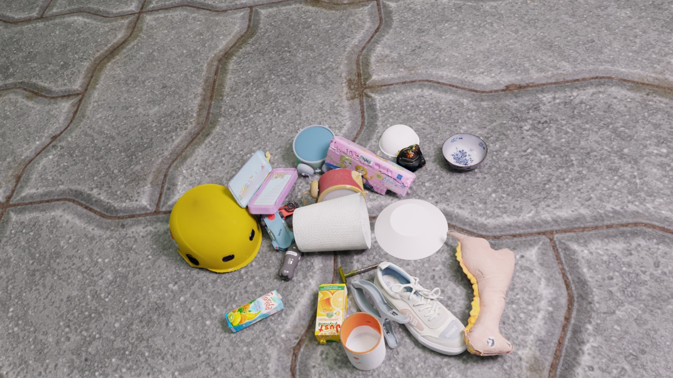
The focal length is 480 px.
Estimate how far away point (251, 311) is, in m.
1.05
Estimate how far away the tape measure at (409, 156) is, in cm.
126.7
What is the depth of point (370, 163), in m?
1.18
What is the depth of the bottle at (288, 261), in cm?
114.1
